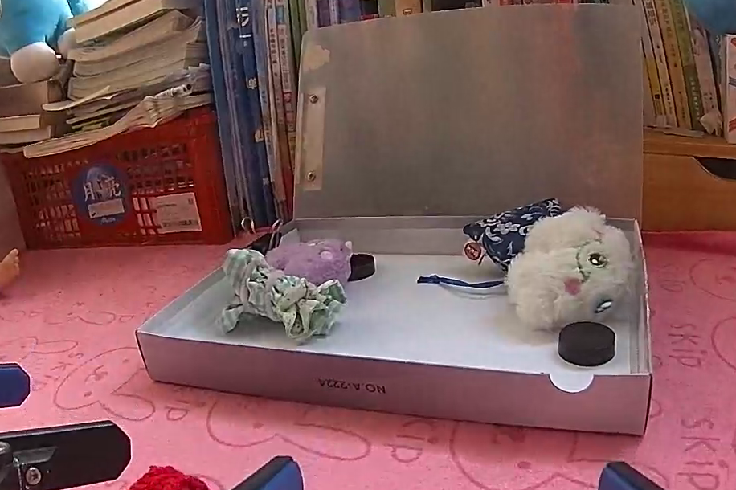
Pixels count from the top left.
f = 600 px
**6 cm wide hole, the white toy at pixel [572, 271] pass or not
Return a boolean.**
False

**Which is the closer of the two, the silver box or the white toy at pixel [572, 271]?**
The white toy.

